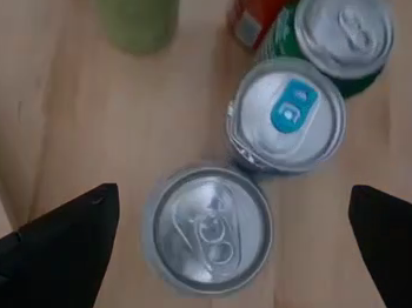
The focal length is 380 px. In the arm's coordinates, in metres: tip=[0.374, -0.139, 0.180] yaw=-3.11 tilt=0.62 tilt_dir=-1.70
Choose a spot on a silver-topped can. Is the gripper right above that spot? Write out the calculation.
Silver-topped can: at (209, 231)
Going straight down, the gripper lands at: (210, 217)
Error right in the image ≈ -0.001 m
Error up in the image ≈ -0.006 m
Image right, in the arm's axes = (cos(yaw), sin(yaw)) = (cos(-3.11), sin(-3.11)) = (-1.000, -0.032)
Image up, in the arm's axes = (-sin(yaw), cos(yaw)) = (0.032, -1.000)
Move = error right × image right + error up × image up = -0.001 × (-1.000, -0.032) + (-0.006) × (0.032, -1.000) = (0.001, 0.006) m
Target = tip + move = (0.374, -0.139) + (0.001, 0.006) = (0.375, -0.133) m
Length of the move = √(0.001² + 0.006²) = 0.006 m
Lined up (within 0.02 m)? 0.006 < 0.02, so yes
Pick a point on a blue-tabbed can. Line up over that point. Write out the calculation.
Blue-tabbed can: at (288, 115)
Going straight down, the gripper lands at: (210, 217)
Error right in the image ≈ 0.032 m
Error up in the image ≈ 0.043 m
Image right, in the arm's axes = (cos(yaw), sin(yaw)) = (cos(-3.11), sin(-3.11)) = (-1.000, -0.032)
Image up, in the arm's axes = (-sin(yaw), cos(yaw)) = (0.032, -1.000)
Move = error right × image right + error up × image up = 0.032 × (-1.000, -0.032) + 0.043 × (0.032, -1.000) = (-0.031, -0.044) m
Target = tip + move = (0.374, -0.139) + (-0.031, -0.044) = (0.343, -0.183) m
Length of the move = √((-0.031)² + (-0.044)²) = 0.054 m
Lined up before moving (within 0.02 m)? 0.054 ≥ 0.02, so no
